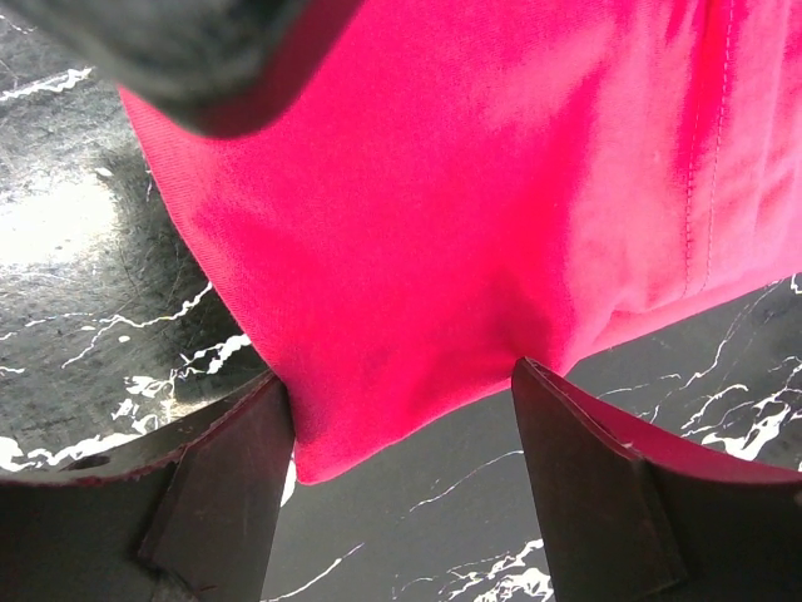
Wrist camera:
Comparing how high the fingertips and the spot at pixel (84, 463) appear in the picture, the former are higher.
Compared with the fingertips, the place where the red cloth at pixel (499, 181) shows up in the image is higher.
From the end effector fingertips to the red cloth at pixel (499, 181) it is 62 millimetres.
